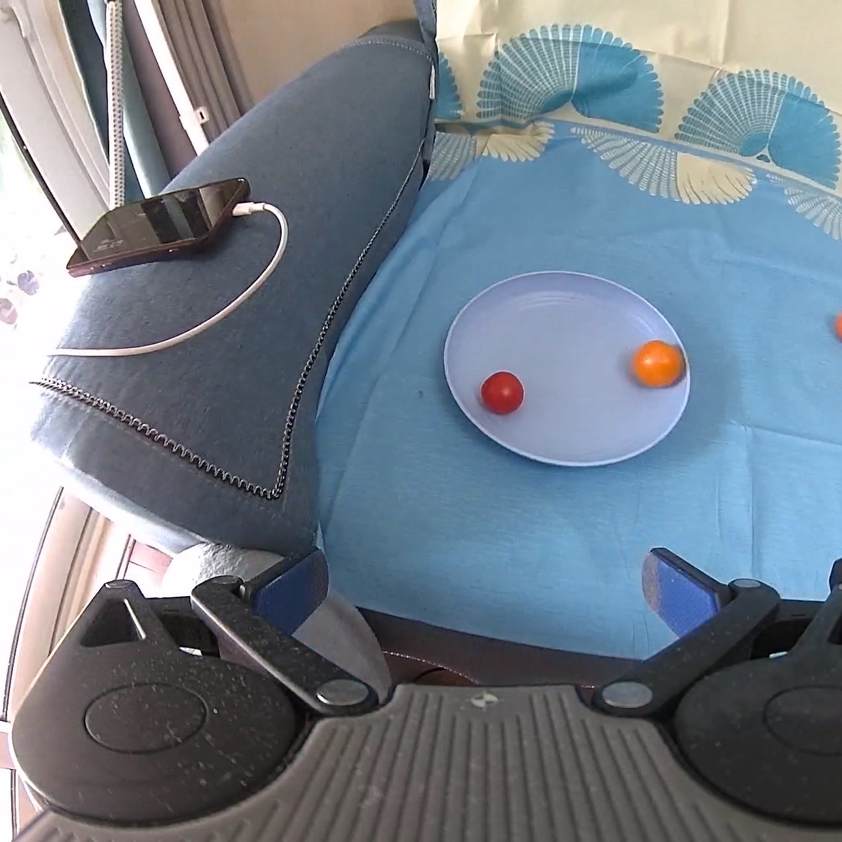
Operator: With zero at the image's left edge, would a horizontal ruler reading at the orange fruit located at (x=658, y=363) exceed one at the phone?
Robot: yes
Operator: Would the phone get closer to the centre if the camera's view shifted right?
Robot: no
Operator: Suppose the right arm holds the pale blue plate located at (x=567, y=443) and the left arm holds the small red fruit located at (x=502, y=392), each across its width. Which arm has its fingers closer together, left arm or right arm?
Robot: left arm
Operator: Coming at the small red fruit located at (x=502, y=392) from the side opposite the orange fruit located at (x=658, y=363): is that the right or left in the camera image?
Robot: left
